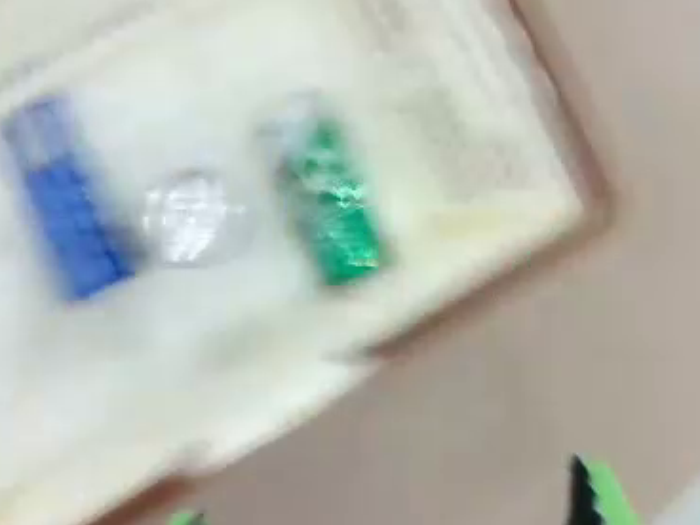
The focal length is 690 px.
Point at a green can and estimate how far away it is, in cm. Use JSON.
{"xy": [320, 185], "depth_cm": 44.3}
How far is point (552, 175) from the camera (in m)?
0.341
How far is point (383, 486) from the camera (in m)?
0.519
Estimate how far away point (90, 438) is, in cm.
45.0
